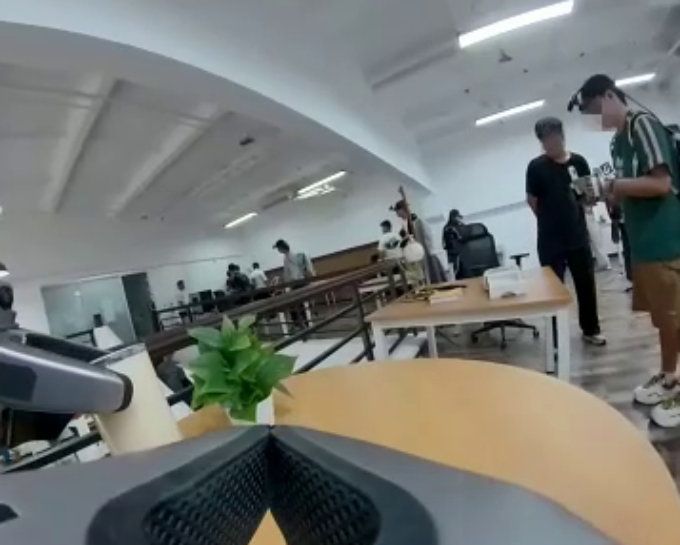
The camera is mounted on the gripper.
Query: Between the spot at column 160, row 172 and the spot at column 153, row 107, which is further from where the shot was taken?
Result: the spot at column 160, row 172
Query: I need the actual distance from the spot at column 153, row 107 to the spot at column 288, row 107, not the on-screen one.
Result: 251 cm
Query: Is the spot at column 140, row 300 more distant from the camera than 800 cm?
Result: no
